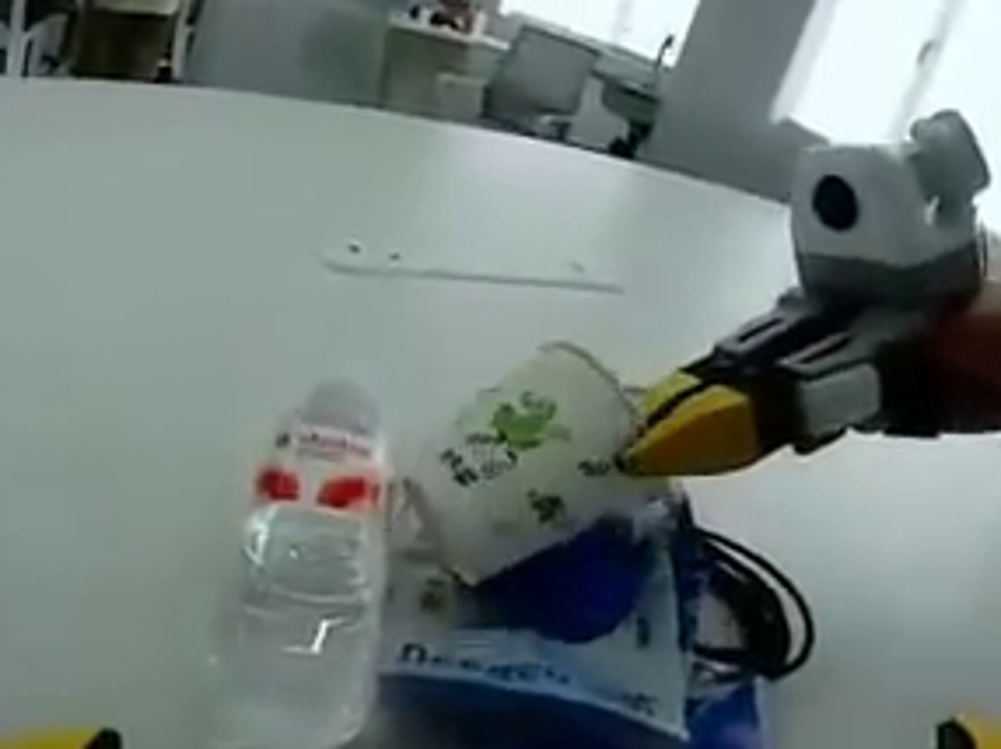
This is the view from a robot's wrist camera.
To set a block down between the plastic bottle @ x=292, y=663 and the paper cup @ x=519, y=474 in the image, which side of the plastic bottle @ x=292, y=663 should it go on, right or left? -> right
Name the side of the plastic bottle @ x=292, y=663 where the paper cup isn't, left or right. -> left
